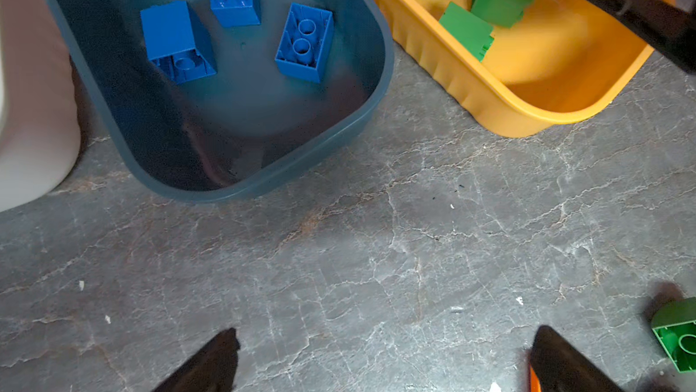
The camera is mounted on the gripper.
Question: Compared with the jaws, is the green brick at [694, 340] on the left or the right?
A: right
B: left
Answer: A

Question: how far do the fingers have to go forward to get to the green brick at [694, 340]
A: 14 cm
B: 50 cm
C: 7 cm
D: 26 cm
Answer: C

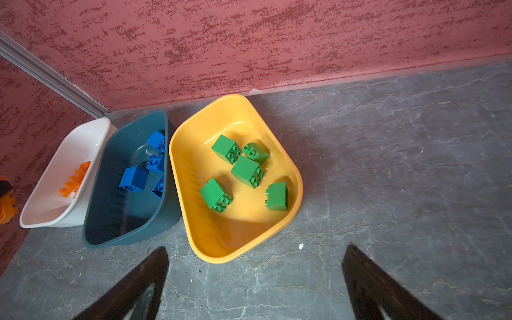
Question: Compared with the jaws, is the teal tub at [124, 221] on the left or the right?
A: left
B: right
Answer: A

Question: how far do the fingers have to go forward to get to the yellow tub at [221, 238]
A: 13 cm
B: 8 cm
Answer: A

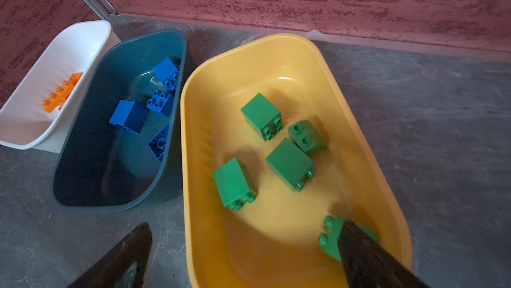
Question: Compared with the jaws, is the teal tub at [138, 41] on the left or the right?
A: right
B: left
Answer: B

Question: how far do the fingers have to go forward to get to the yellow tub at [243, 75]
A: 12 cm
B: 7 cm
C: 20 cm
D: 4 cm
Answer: C

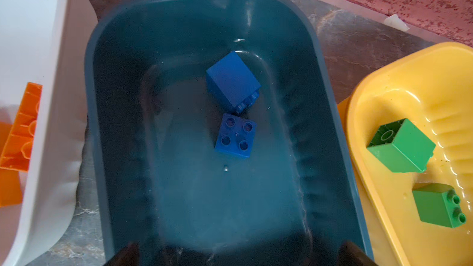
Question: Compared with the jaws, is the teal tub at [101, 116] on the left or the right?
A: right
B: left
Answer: B

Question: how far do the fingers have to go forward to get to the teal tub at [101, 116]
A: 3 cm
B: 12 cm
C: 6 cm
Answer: C

